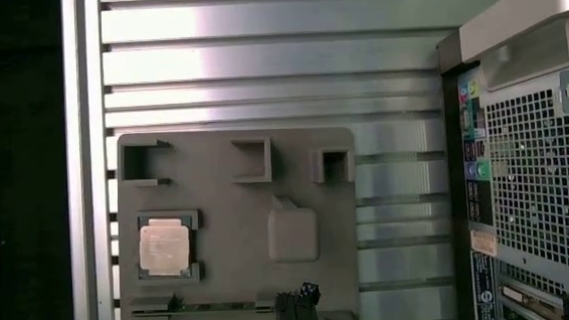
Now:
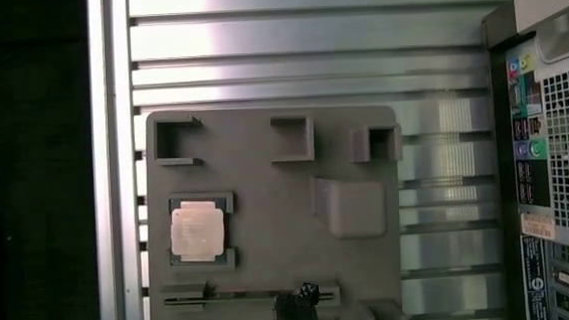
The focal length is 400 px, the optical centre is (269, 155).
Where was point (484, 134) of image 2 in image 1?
[438, 154]
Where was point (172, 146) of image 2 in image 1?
[143, 165]
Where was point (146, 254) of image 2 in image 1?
[117, 267]
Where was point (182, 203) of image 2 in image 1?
[150, 221]
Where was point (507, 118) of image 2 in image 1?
[458, 139]
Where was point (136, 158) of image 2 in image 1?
[108, 177]
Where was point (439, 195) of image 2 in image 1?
[396, 212]
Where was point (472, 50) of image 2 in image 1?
[428, 74]
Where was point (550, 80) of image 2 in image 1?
[492, 106]
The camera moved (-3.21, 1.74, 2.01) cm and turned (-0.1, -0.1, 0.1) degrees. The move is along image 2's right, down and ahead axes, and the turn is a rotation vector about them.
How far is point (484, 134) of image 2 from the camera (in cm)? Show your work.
Same point in image 1: (438, 154)
Lens distortion: small
Corrected for the turn = (438, 154) rotated by (0.1, 0.1, -0.1) degrees = (439, 153)
Parallax in x = 439 − 484 = -45 px
Pixels from centre = 439 − 269 = 170 px
Depth = (focal length × move right − pixels from centre × move ahead) ÷ parallax = (400 × (-3.21) − 170 × 2.01) ÷ (-45) = (-1284 − 341.7) ÷ (-45) = -1625.7 ÷ (-45) = 36.1 cm
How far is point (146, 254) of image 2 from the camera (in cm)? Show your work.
Same point in image 1: (117, 267)
Lens distortion: small
Corrected for the turn = (117, 267) rotated by (0.1, 0.1, -0.1) degrees = (118, 266)
Parallax in x = 118 − 146 = -28 px
Pixels from centre = 118 − 269 = -151 px
Depth = (focal length × move right − pixels from centre × move ahead) ÷ parallax = (400 × (-3.21) − (-151) × 2.01) ÷ (-28) = (-1284 − (-303.51)) ÷ (-28) = -980.49 ÷ (-28) = 35.0 cm
